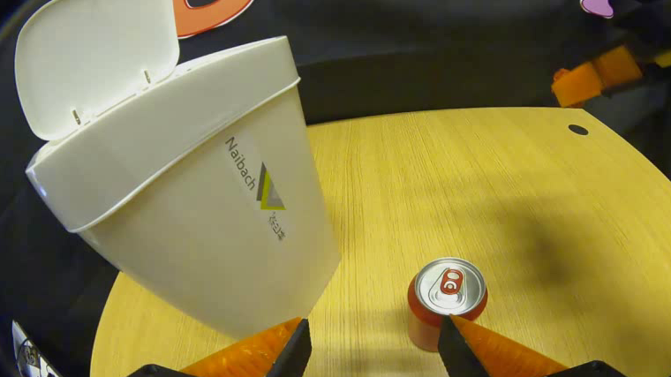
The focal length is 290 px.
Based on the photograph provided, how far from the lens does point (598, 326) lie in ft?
0.57

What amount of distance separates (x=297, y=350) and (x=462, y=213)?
0.32 m

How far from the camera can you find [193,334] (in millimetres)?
278

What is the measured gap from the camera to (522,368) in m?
0.07

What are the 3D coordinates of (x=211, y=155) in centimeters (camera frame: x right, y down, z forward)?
(-7.2, -2.2, 15.3)

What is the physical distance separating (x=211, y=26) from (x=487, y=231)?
2.113 ft

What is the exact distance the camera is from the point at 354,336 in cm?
25.6

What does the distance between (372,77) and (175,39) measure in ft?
1.28

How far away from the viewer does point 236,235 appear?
18.3cm

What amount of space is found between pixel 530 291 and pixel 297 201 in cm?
27.7

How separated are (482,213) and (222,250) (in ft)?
1.09

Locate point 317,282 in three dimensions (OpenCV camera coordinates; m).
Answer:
(-0.022, 0.118, 0.296)

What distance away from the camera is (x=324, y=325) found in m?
0.27

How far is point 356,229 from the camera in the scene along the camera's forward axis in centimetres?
37.9

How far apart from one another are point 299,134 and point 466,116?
1.582 ft

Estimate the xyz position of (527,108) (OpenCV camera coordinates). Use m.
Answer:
(0.466, -0.243, 0.561)

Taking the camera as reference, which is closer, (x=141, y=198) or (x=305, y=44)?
(x=141, y=198)

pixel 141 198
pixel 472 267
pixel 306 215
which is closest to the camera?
pixel 141 198

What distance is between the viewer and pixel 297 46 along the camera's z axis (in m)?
0.48

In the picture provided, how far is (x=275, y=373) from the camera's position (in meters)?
0.09

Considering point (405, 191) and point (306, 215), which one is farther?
point (405, 191)

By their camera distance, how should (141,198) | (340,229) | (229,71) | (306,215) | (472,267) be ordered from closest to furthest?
1. (141,198)
2. (229,71)
3. (472,267)
4. (306,215)
5. (340,229)
